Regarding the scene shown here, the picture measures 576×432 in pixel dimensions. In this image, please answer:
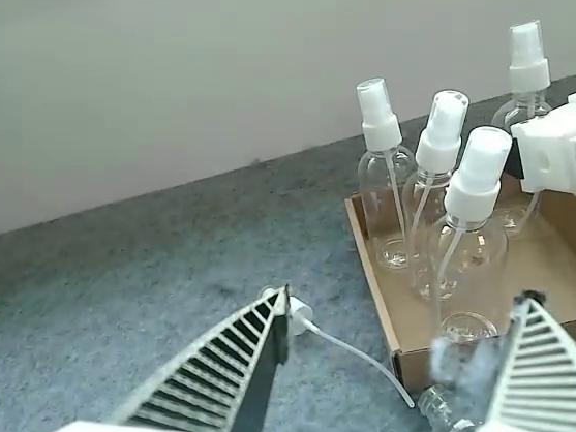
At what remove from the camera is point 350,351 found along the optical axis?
304 millimetres

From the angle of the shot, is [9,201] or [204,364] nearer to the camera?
[204,364]

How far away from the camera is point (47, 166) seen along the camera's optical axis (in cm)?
50.7

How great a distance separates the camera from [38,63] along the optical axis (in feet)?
1.461

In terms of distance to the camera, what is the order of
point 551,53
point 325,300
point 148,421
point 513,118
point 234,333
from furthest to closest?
point 551,53
point 325,300
point 513,118
point 234,333
point 148,421

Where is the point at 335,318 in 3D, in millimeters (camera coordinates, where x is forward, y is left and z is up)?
(328, -34, -73)

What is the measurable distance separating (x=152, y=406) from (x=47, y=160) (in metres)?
0.482

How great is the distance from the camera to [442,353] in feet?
0.808

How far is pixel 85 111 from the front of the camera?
476mm

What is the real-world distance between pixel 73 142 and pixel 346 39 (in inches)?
11.67

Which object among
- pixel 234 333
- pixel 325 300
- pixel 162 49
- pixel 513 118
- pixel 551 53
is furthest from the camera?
pixel 551 53

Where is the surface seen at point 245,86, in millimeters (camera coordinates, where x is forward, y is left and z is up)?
(477, 43, 131)

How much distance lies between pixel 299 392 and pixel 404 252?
0.435ft

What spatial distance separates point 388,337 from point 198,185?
32.2 cm

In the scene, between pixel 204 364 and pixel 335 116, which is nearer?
pixel 204 364

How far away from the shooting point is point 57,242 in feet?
1.640

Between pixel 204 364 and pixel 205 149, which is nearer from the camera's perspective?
pixel 204 364

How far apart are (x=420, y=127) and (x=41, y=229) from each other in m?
0.428

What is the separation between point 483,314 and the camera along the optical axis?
294 millimetres

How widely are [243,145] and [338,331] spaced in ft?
0.862

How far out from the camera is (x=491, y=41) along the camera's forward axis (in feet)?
1.561

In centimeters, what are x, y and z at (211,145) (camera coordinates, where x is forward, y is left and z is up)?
(51.0, 8.3, 7.6)

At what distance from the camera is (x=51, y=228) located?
0.523 metres
